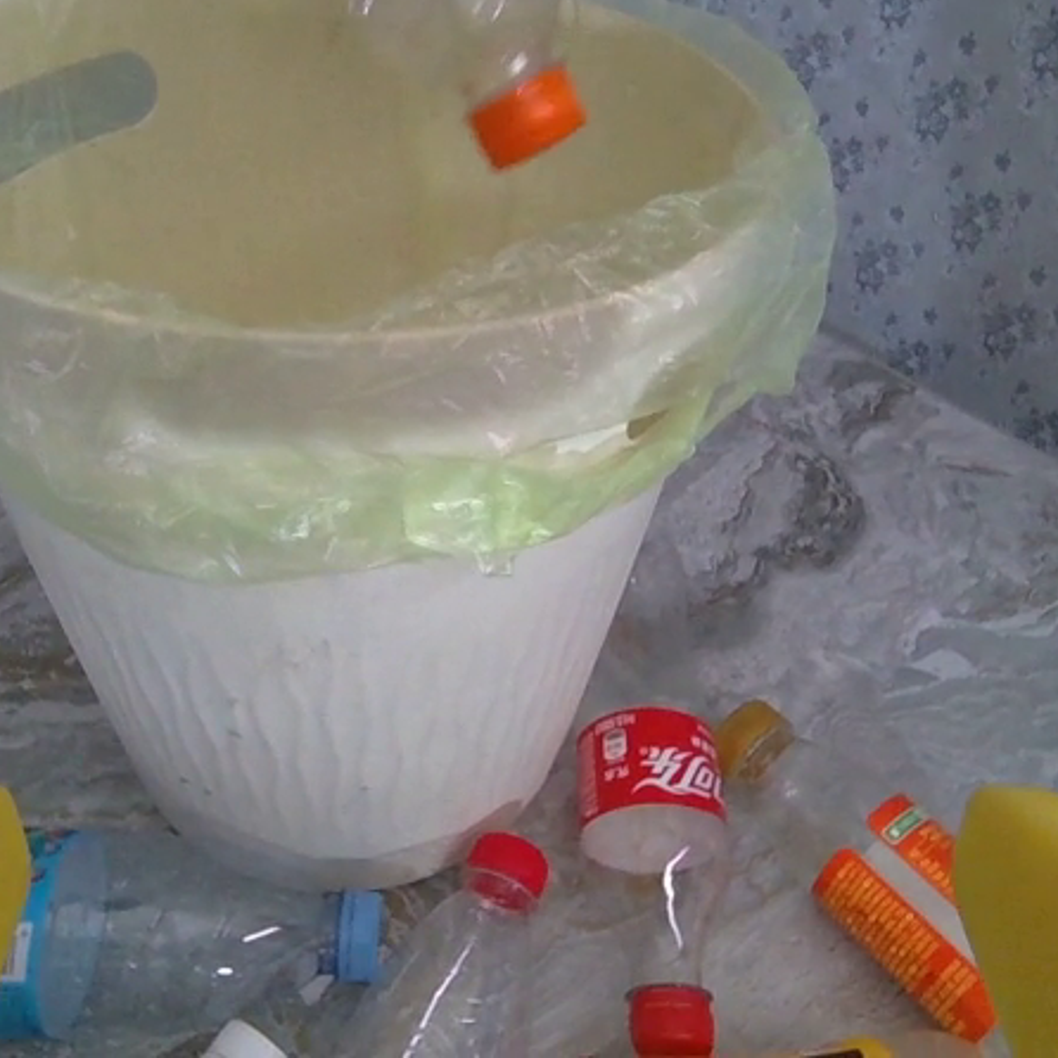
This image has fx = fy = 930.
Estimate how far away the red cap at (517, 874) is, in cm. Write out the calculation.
Real size ≈ 3.1 cm
Endpoints: (473, 852), (543, 887)
Size in the image = √((543 − 473)² + (887 − 852)²) = 78 px
Distance = focal length × real size ÷ size in the image = 930 × 3.1 ÷ 78 = 37.0 cm
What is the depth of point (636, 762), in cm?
38.5
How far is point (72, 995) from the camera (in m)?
0.313
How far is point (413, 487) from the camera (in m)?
0.200
